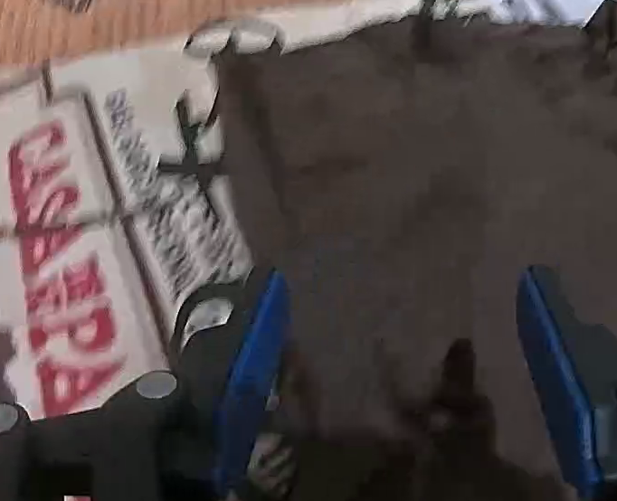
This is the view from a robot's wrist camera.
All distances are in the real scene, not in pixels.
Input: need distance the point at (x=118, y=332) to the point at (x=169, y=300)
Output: Close to 0.9 inches.
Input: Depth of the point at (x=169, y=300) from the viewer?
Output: The depth is 8.1 inches.
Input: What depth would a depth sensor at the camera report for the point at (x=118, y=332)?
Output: About 7.9 inches.
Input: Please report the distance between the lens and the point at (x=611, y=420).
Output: About 2.7 inches from the camera.
